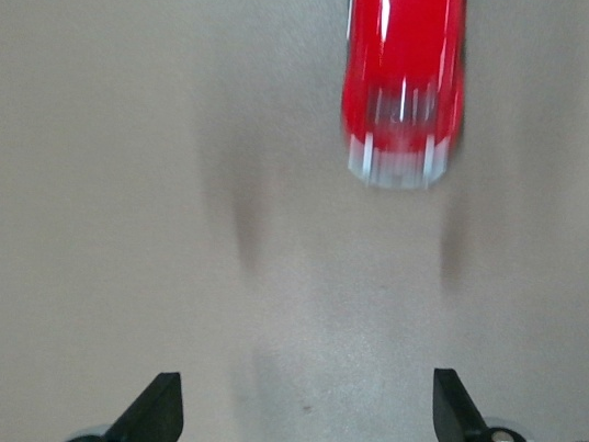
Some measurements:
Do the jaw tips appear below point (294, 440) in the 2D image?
no
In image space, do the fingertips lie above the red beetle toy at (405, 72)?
no
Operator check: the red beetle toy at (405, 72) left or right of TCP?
right
